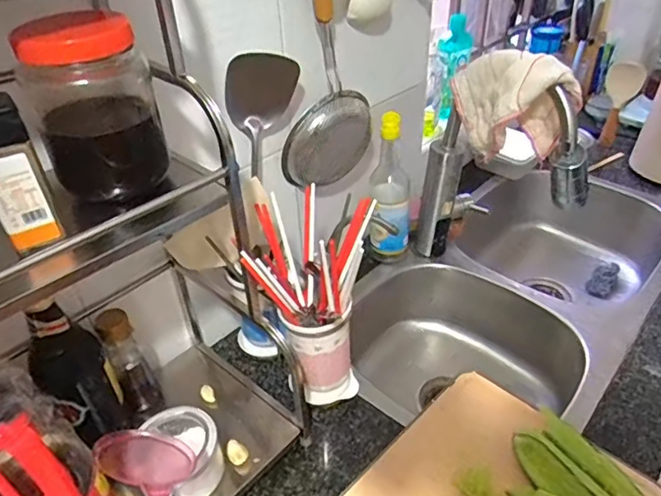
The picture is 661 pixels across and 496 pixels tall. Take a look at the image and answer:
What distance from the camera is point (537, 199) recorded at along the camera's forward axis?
3.839ft

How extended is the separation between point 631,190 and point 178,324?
969mm

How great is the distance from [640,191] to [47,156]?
1.108 metres

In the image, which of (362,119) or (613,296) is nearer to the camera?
(362,119)

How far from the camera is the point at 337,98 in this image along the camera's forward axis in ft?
2.349

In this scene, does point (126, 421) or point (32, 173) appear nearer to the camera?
point (32, 173)

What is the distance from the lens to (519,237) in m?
1.212

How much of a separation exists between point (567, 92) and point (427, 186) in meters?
0.280

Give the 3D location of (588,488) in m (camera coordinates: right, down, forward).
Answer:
(0.281, 0.262, 0.556)

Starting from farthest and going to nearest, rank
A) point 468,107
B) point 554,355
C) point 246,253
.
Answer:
1. point 554,355
2. point 468,107
3. point 246,253

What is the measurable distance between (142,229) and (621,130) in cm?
123.9

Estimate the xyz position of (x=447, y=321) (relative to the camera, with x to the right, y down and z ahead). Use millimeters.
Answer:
(215, 134, 948)

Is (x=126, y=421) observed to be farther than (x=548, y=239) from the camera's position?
No

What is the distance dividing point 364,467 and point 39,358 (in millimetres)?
371

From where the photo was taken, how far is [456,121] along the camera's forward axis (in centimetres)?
79.3

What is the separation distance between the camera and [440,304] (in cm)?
94.4

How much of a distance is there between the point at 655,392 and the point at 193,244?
638 millimetres

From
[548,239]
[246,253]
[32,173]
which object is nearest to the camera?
[32,173]

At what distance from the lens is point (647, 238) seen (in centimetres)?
108.3

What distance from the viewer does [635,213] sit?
3.586 feet

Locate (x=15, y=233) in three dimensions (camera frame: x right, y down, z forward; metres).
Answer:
(-0.229, -0.010, 0.398)

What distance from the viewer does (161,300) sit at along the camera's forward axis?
2.271 ft

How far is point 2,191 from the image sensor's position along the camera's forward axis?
380mm
